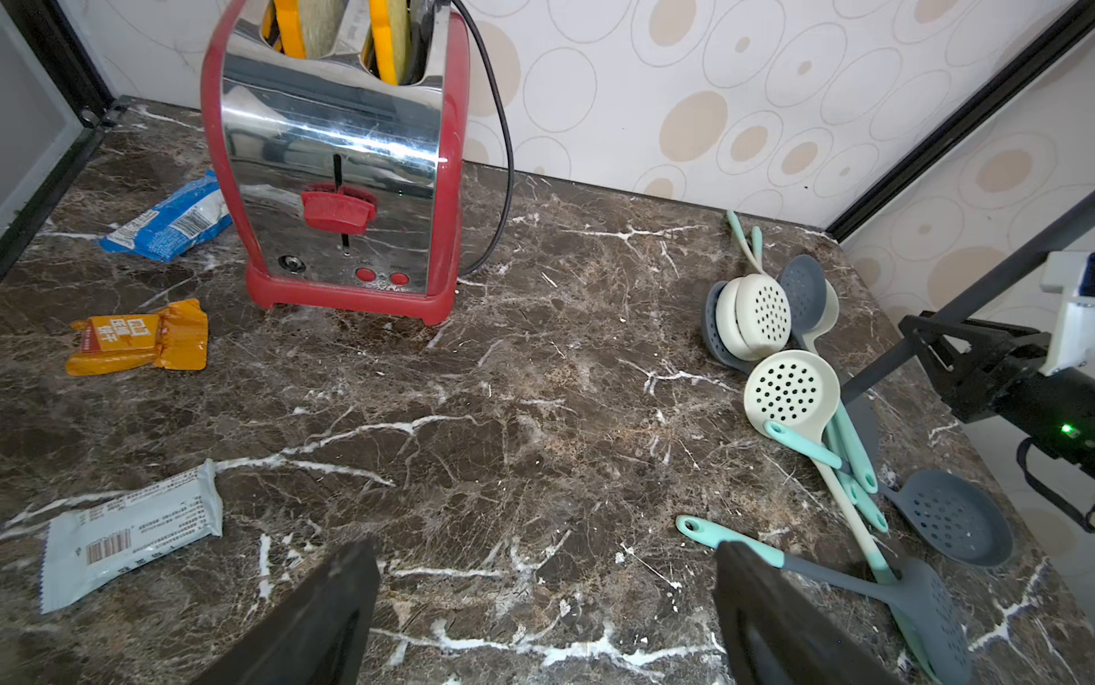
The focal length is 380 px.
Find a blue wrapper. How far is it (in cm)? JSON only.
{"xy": [188, 220], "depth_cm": 35.8}
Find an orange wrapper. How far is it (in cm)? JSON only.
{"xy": [161, 338], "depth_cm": 30.9}
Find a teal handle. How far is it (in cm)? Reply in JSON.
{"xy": [781, 434], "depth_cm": 42.1}
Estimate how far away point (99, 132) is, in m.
0.412
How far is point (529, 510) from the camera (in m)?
0.334
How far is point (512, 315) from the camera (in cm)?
43.5
